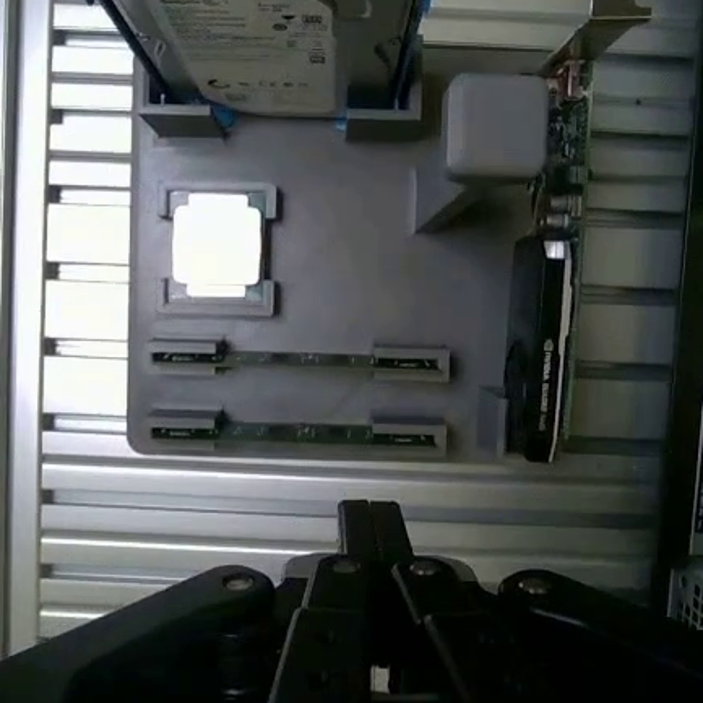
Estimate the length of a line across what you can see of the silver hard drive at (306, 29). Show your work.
Actual size ~ 10.0 cm
Edges: (130, 29), (413, 29)
Size in pixels = 413 - 130 = 283 px
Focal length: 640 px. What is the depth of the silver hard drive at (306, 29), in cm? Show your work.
Depth = focal length * actual size / size in pixels = 640 * 10.0 / 283 = 22.6 cm
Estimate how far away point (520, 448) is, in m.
0.267
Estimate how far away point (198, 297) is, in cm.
31.3
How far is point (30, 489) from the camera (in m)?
0.333
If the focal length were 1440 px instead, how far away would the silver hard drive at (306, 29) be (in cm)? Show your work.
Depth = focal length * actual size / size in pixels = 1440 * 10.0 / 283 = 50.9 cm
